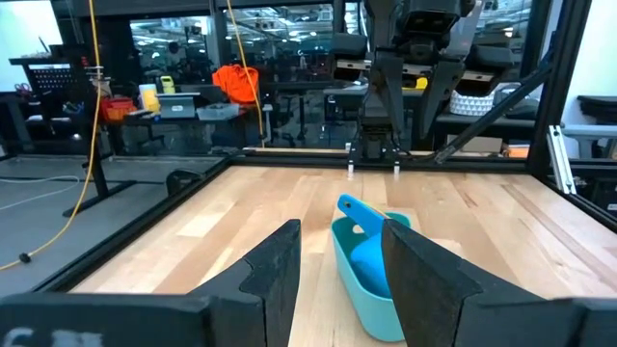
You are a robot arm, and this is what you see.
**Question:** Estimate the real-world distance between the spot at <342, 108> and the basket at <367, 315>. Tell me briefly.
**Answer:** Estimated: 102.1 cm.

**Question:** the basket at <367, 315> further than 40 cm from cam
**Answer:** No.

**Question:** The spot at <343, 298> is how far from the camera? Answer in a sentence.
**Answer:** I'd estimate 34.7 cm.

**Question:** Checking: how far is the spot at <342, 108> from my camera right now? Answer in a sentence.
**Answer:** I'd estimate 121.8 cm.

**Question:** What is the depth value of the spot at <520, 277>? Tell me briefly.
**Answer:** Depth: 37.2 cm.

